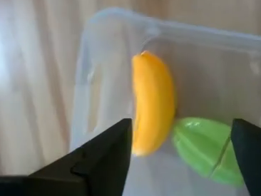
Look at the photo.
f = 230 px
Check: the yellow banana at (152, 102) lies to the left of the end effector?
Yep.
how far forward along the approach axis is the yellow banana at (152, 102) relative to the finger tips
8.2 cm.
